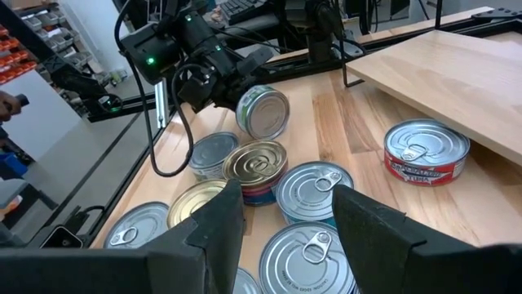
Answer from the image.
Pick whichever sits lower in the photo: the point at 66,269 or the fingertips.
The point at 66,269 is lower in the photo.
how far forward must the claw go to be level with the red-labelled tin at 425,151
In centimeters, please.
About 17.9 cm, forward only.
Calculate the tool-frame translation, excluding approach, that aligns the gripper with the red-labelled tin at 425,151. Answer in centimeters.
Move the gripper 16.8 cm right and 5.0 cm down.
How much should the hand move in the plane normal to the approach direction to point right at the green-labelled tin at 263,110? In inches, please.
Go 0.5 in left and 1.1 in down.
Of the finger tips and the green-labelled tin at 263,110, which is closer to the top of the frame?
The green-labelled tin at 263,110 is nearer the top of the frame than the finger tips.
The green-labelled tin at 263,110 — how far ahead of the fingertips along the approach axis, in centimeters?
28.3 cm forward.
